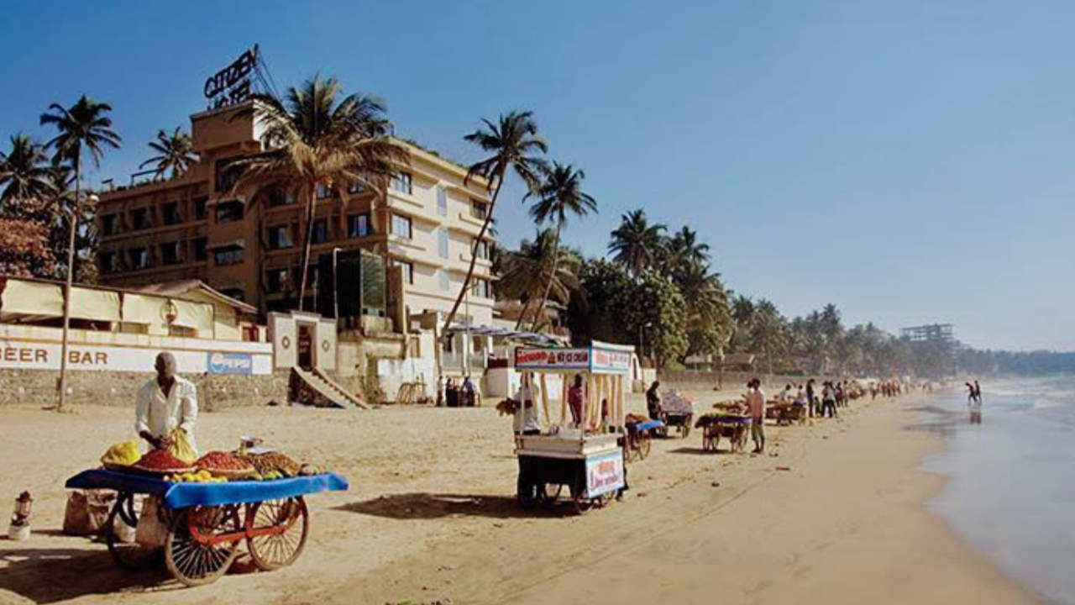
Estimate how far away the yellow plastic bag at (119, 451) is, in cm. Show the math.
Edges: (99, 459), (143, 449)
Physical span ≈ 41.3 cm
Span in pixels = √((143 − 99)² + (459 − 449)²) = 45 px
Focal length ≈ 780 px
Depth = focal length × physical span ÷ span in pixels = 780 × 41.3 ÷ 45 = 715.9 cm
